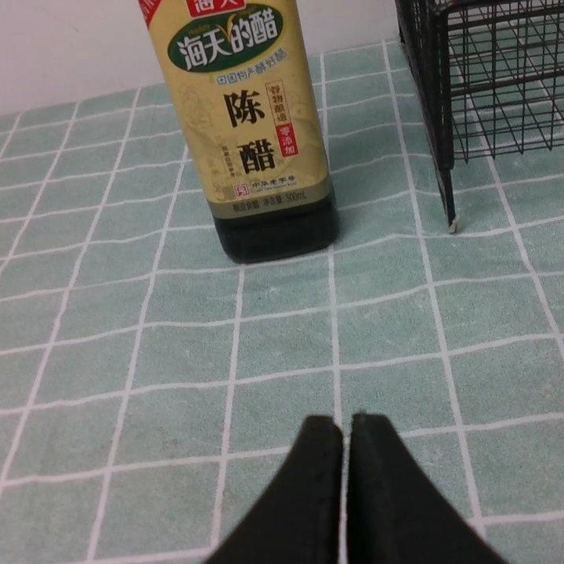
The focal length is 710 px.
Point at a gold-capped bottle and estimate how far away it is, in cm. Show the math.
Position in the image: (252, 133)
Endpoints: (183, 134), (316, 108)
Apparent span = √((316 - 183)² + (134 - 108)²) = 136 px
Real span ≈ 6.7 cm
Distance from the camera = focal length × real span / apparent span = 710 × 6.7 / 136 = 35.0 cm
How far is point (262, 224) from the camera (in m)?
0.394
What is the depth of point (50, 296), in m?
0.427
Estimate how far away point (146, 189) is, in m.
0.499
